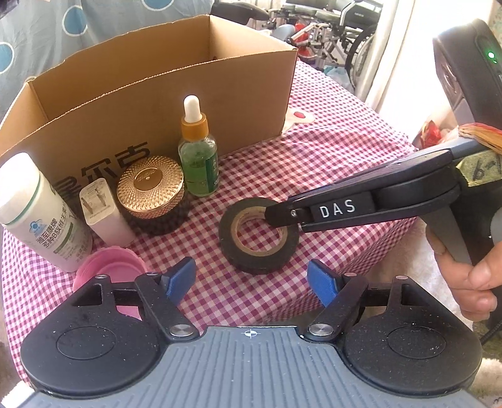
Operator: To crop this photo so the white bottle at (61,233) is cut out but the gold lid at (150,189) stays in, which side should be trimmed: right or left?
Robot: left
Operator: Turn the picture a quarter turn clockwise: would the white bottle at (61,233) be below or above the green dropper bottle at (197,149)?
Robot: above
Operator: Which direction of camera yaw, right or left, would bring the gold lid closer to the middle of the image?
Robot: left
